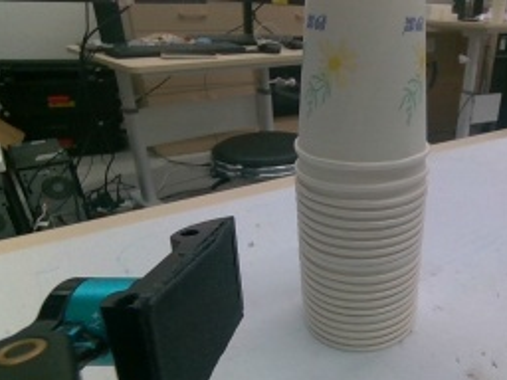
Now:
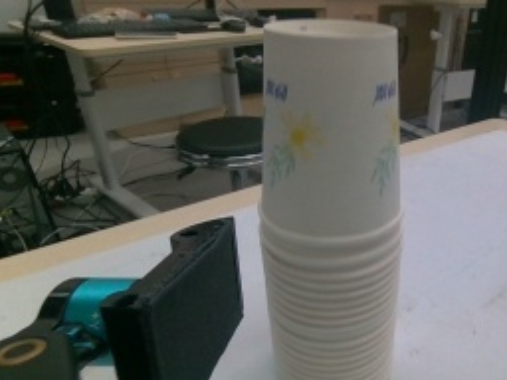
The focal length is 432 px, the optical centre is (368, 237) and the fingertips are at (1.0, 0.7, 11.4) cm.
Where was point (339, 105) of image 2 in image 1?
[372, 31]
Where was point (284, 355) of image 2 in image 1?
[312, 292]
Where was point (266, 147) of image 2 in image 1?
[304, 79]
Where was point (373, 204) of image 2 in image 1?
[401, 133]
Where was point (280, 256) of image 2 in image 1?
[312, 185]
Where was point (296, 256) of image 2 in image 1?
[327, 183]
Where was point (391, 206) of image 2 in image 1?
[417, 139]
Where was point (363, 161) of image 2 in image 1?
[392, 88]
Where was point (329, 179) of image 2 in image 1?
[361, 103]
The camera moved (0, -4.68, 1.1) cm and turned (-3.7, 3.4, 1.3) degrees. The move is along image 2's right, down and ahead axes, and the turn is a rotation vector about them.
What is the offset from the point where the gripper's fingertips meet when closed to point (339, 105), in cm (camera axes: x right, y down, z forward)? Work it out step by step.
In image 1: (372, 31)
Lens distortion: small
Without the rotation = (372, 31) rotated by (3.7, -3.4, -1.3) degrees = (341, -4)
Shift in y = -4 - 105 = -109 px
Pixels from centre = -4 - 237 = -241 px
Depth = (focal length × move down - pixels from centre × move ahead) / shift = (432 × (-4.68) - (-241) × 1.1) / (-109) = (-2021.76 - (-265.1)) / (-109) = -1756.66 / (-109) = 16.1 cm
Right of the camera = (x - centre x) × depth / focal length = (339 - 368) × 16.1 / 432 = -1.1 cm
Down from the camera = (y - centre y) × depth / focal length = (105 - 237) × 16.1 / 432 = -4.9 cm
From the fingertips = (right, down, depth) - fingertips = (-1.1, -4.9, 16.1) - (1.0, 0.7, 11.4) = (-2.1, -5.6, 4.7) cm
Is that point where the fingertips would close? no
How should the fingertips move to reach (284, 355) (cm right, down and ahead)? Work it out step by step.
In image 1: (312, 292)
Lens distortion: small
Without the rotation = (312, 292) rotated by (3.7, -3.4, -1.3) degrees = (287, 266)
Shift in y = 266 - 355 = -89 px
Pixels from centre = 266 - 237 = 29 px
Depth = (focal length × move down - pixels from centre × move ahead) / shift = (432 × (-4.68) - 29 × 1.1) / (-89) = (-2021.76 - 31.9) / (-89) = -2053.66 / (-89) = 23.1 cm
Right of the camera = (x - centre x) × depth / focal length = (284 - 368) × 23.1 / 432 = -4.5 cm
Down from the camera = (y - centre y) × depth / focal length = (355 - 237) × 23.1 / 432 = 6.3 cm
From the fingertips = (right, down, depth) - fingertips = (-4.5, 6.3, 23.1) - (1.0, 0.7, 11.4) = (-5.5, 5.6, 11.7) cm
Is that point where the fingertips would close? no
